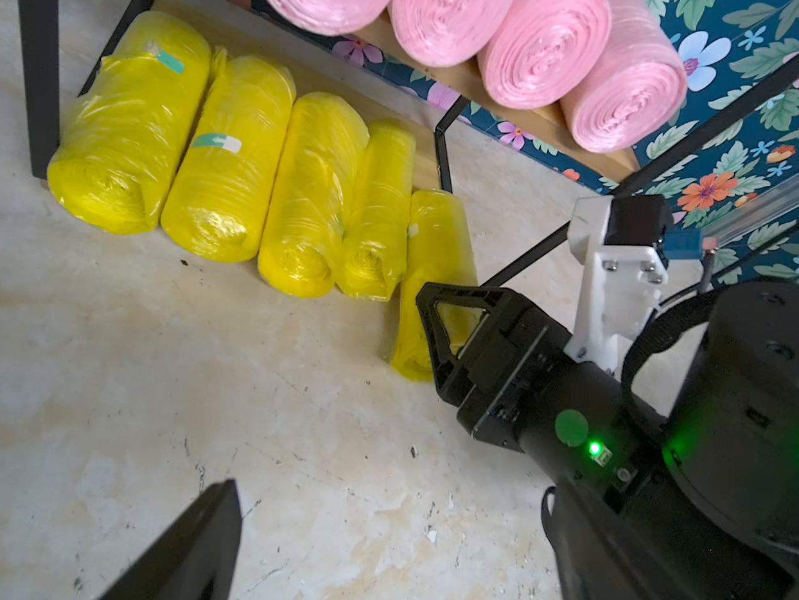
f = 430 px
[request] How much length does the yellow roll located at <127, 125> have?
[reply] Approximately 136 mm
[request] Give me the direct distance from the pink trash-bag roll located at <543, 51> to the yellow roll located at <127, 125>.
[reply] Approximately 205 mm
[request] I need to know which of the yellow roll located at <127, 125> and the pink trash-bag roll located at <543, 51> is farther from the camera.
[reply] The yellow roll
